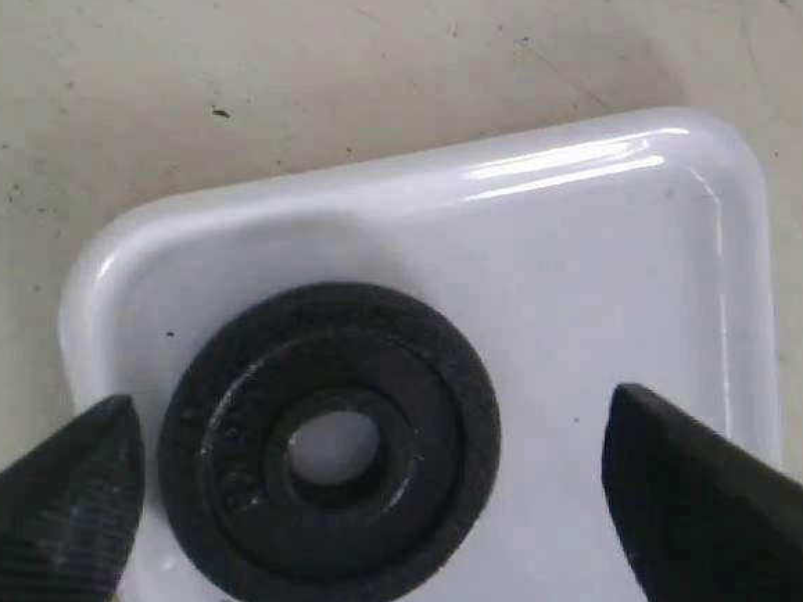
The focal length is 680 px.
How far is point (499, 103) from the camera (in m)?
0.19
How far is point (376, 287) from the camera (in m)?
0.18
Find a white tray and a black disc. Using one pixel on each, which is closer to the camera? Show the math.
White tray: pixel (594, 251), depth ≈ 20.2 cm
Black disc: pixel (289, 543), depth ≈ 18.1 cm
Compare the depths: 18.1 < 20.2
Closer: black disc
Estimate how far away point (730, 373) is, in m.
0.21
